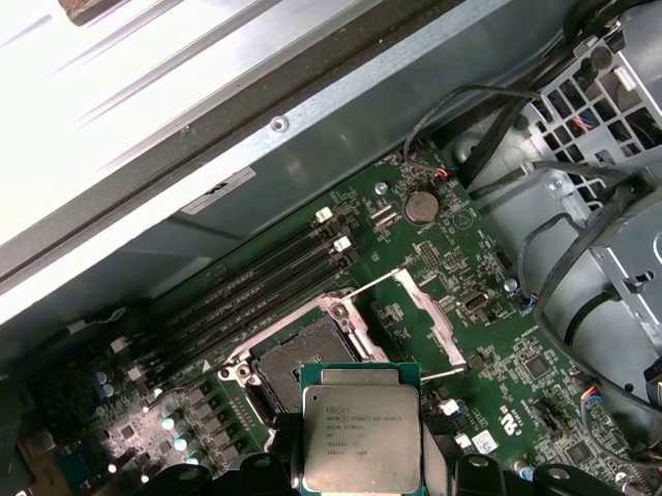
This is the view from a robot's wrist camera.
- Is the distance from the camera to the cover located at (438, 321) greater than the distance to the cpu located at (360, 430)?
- yep
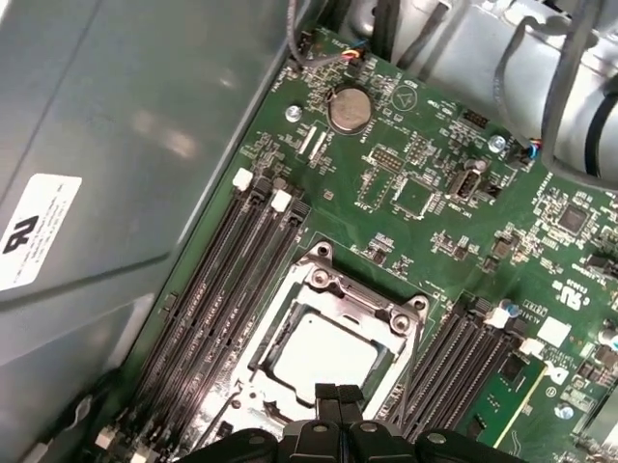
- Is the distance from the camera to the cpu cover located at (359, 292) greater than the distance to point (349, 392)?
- yep
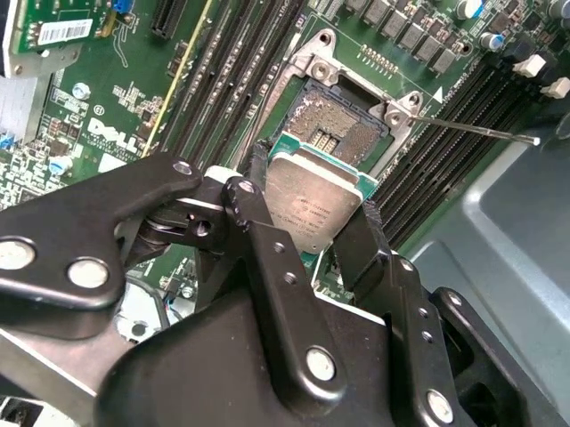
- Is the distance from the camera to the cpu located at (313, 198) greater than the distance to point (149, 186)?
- yep
